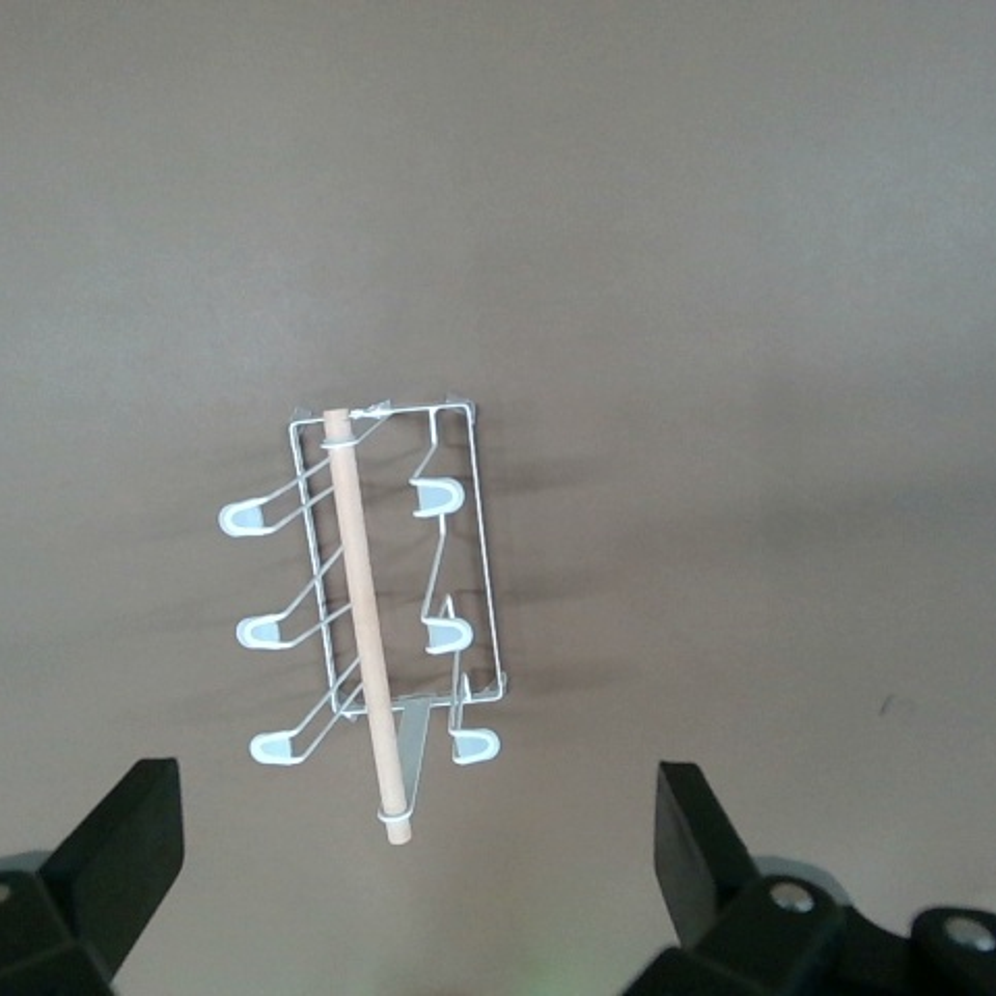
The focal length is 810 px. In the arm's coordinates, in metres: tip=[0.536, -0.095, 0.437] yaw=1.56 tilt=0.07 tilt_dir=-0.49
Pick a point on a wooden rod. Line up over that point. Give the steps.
Wooden rod: pixel (341, 436)
Going straight down, the gripper lands at: (473, 503)
Gap right in the picture: about -0.063 m
Gap up in the picture: about 0.061 m
Picture right, in the arm's axes = (cos(yaw), sin(yaw)) = (cos(1.56), sin(1.56)) = (0.011, 1.000)
Picture up, in the arm's axes = (-sin(yaw), cos(yaw)) = (-1.000, 0.011)
Move = gap right * picture right + gap up * picture up = -0.063 * (0.011, 1.000) + 0.061 * (-1.000, 0.011) = (-0.062, -0.062) m
New position = tip + move = (0.536, -0.095) + (-0.062, -0.062) = (0.474, -0.157) m
Distance to move = sqrt((-0.062)^2 + (-0.062)^2) = 0.088 m
Lined up to begin with (within 0.02 m)? 0.088 >= 0.02, so no
